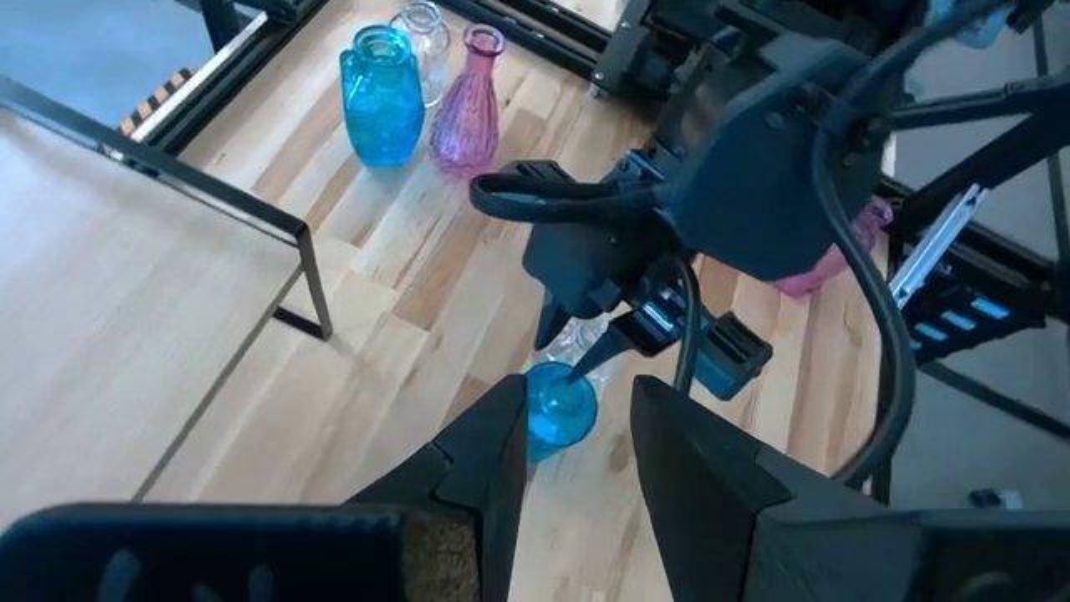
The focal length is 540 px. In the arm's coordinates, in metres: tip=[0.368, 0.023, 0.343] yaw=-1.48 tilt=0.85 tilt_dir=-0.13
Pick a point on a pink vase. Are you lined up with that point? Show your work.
Pink vase: at (465, 122)
Going straight down, the gripper lands at: (441, 535)
Offset right in the image ≈ -0.013 m, after correcting for the viewing angle (in raw pixels, the point is right of the landing spot)
Offset up in the image ≈ 0.350 m
Image right, in the arm's axes = (cos(yaw), sin(yaw)) = (cos(-1.48), sin(-1.48)) = (0.091, -0.996)
Image up, in the arm's axes = (-sin(yaw), cos(yaw)) = (0.996, 0.091)
Move = offset right * image right + offset up * image up = -0.013 * (0.091, -0.996) + 0.350 * (0.996, 0.091) = (0.347, 0.045) m
Target = tip + move = (0.368, 0.023) + (0.347, 0.045) = (0.715, 0.068) m
Distance to move = sqrt(0.347^2 + 0.045^2) = 0.350 m
Lined up (within 0.02 m)? 0.350 >= 0.02, so no
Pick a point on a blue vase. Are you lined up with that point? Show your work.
Blue vase: at (380, 74)
Going straight down, the gripper lands at: (441, 535)
Offset right in the image ≈ -0.089 m
Offset up in the image ≈ 0.341 m
Image right, in the arm's axes = (cos(yaw), sin(yaw)) = (cos(-1.48), sin(-1.48)) = (0.091, -0.996)
Image up, in the arm's axes = (-sin(yaw), cos(yaw)) = (0.996, 0.091)
Move = offset right * image right + offset up * image up = -0.089 * (0.091, -0.996) + 0.341 * (0.996, 0.091) = (0.332, 0.120) m
Target = tip + move = (0.368, 0.023) + (0.332, 0.120) = (0.700, 0.143) m
Distance to move = sqrt(0.332^2 + 0.120^2) = 0.353 m
Lined up (within 0.02 m)? 0.353 >= 0.02, so no
